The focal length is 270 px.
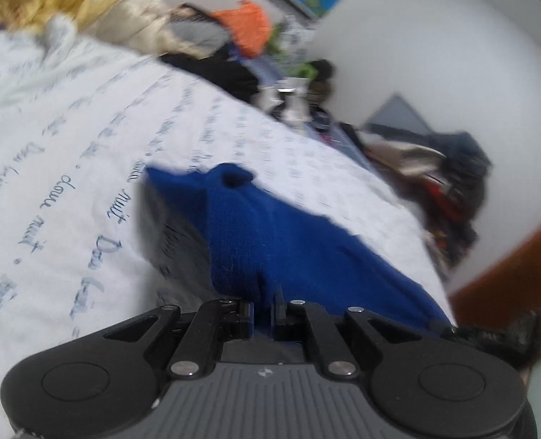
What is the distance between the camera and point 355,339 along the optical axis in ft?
0.260

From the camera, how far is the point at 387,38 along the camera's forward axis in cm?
216.2

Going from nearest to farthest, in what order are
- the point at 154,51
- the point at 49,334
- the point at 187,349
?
the point at 187,349 < the point at 49,334 < the point at 154,51

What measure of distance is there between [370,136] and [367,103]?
584 mm

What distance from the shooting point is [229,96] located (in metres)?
0.595

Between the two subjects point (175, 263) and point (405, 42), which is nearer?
point (175, 263)

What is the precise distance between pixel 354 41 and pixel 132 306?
10.543 ft

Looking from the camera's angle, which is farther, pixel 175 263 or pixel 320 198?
pixel 320 198

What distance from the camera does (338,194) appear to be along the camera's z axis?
62.2 centimetres

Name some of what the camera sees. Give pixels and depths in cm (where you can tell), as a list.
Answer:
- white bed cover (70, 148): 23.1 cm
- blue knitted garment (286, 246)

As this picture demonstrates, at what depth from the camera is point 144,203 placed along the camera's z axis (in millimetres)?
261

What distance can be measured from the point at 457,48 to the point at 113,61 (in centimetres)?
280.5

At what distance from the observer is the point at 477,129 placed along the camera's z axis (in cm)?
167.8

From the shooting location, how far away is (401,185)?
171.1 cm

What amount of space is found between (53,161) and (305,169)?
0.488 m

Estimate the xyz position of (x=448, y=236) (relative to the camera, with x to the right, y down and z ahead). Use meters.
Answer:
(1.284, 0.110, 1.615)

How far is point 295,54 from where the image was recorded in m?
2.152

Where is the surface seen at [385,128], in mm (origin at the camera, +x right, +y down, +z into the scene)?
(1003, -801, 2095)
